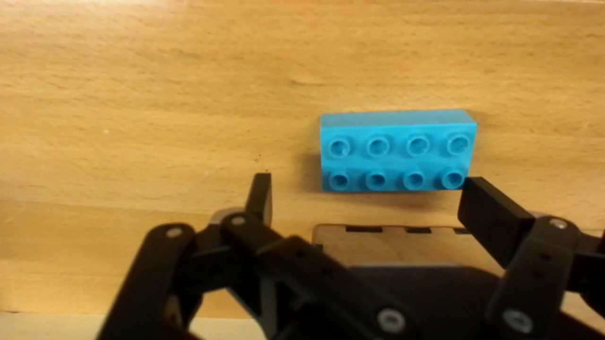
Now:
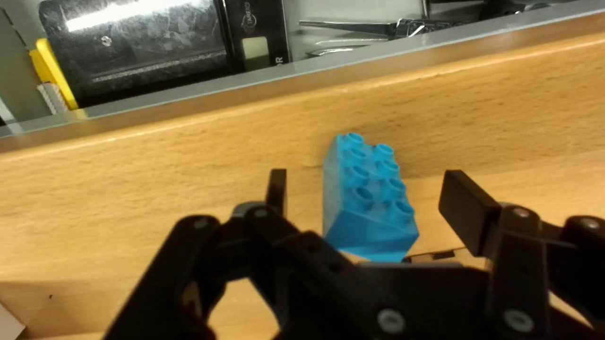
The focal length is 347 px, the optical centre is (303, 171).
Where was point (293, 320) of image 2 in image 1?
on the gripper
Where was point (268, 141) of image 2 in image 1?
[258, 37]
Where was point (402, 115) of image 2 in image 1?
[420, 42]
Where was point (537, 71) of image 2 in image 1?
[577, 23]
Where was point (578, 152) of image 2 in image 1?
[591, 135]
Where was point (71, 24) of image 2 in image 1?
out of view
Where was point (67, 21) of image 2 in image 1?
out of view
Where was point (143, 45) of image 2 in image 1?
out of view
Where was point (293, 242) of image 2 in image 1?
on the gripper
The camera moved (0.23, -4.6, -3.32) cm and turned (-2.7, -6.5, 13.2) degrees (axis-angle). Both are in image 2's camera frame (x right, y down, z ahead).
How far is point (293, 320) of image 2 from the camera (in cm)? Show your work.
Same point in image 1: it moves with the camera, so can't triangulate
Depth by eye ≈ 7.8 cm
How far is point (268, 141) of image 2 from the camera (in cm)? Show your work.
Same point in image 1: (258, 37)
Lens distortion: small
Corrected for the turn = (258, 37) rotated by (2.7, 6.5, -13.2) degrees = (265, 29)
Disparity in y = 29 − 141 = -112 px
Pixels from centre = 29 − 171 = -142 px
Depth = (focal length × move down − pixels from centre × move ahead) / disparity = (347 × (-4.6) − (-142) × (-3.32)) / (-112) = (-1596.2 − 471.44) / (-112) = -2067.64 / (-112) = 18.5 cm
